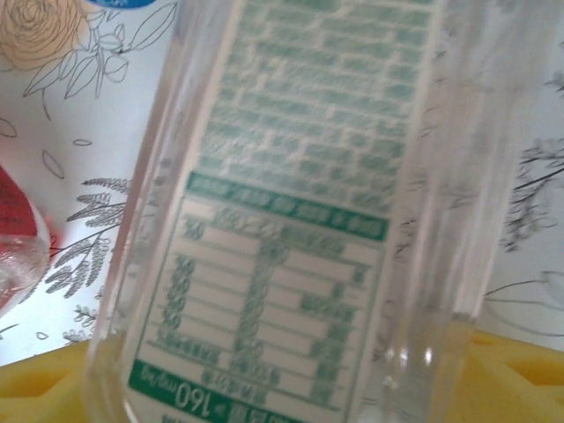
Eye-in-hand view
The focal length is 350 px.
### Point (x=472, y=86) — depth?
9.5 cm

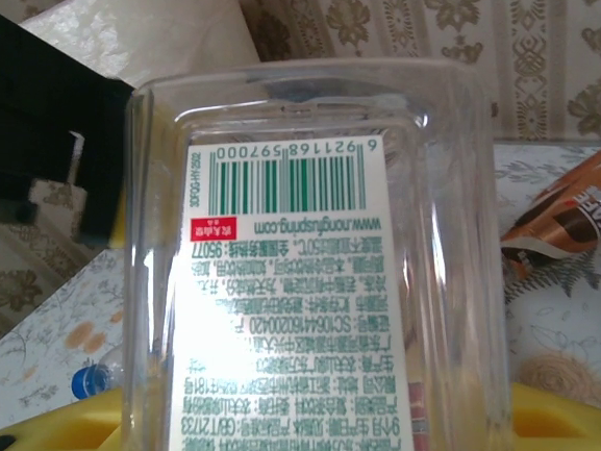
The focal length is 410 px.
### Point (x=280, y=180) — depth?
6.0 cm

